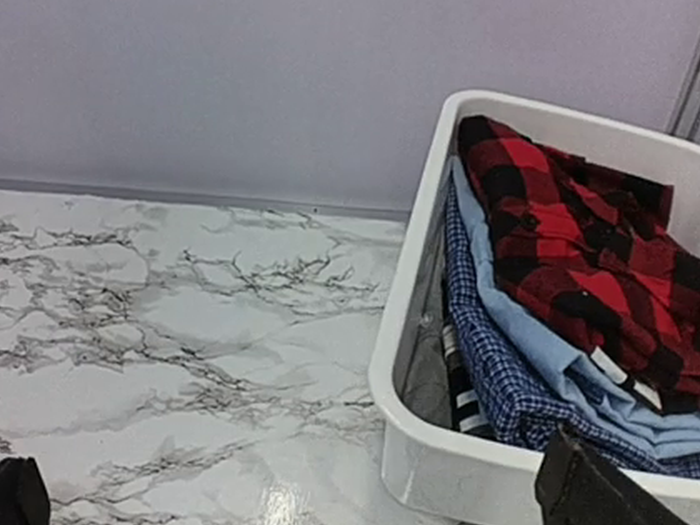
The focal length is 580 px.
Compare the flannel at column 525, row 415 and the cloth at column 587, row 260: which is nearer the fingertips?
the flannel
